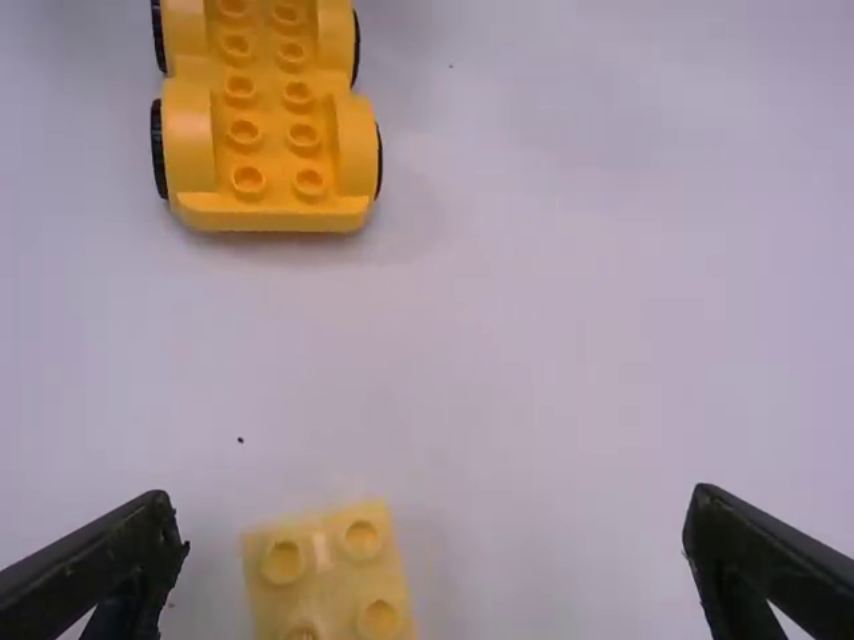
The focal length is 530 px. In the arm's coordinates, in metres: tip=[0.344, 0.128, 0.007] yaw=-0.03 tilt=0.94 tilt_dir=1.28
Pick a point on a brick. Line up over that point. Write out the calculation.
Brick: at (331, 575)
Spot straight below the gripper: (394, 529)
Error right in the image ≈ -0.013 m
Error up in the image ≈ -0.009 m
Image right, in the arm's axes = (cos(yaw), sin(yaw)) = (cos(-0.03), sin(-0.03)) = (1.000, -0.030)
Image up, in the arm's axes = (-sin(yaw), cos(yaw)) = (0.030, 1.000)
Move = error right × image right + error up × image up = -0.013 × (1.000, -0.030) + (-0.009) × (0.030, 1.000) = (-0.013, -0.009) m
Goal = tip + move = (0.344, 0.128) + (-0.013, -0.009) = (0.331, 0.119) m
Distance to move = √((-0.013)² + (-0.009)²) = 0.016 m
Lined up before the move (within 0.02 m)? 0.016 < 0.02, so yes
